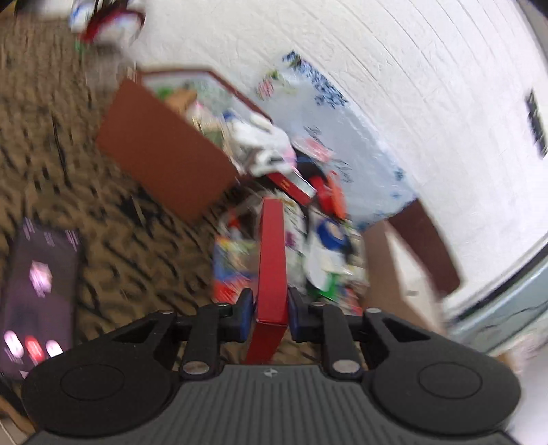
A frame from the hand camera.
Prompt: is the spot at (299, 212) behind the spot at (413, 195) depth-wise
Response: Nope.

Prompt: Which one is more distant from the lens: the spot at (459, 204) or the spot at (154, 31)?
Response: The spot at (459, 204).

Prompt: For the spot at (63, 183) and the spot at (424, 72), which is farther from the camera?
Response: The spot at (424, 72).

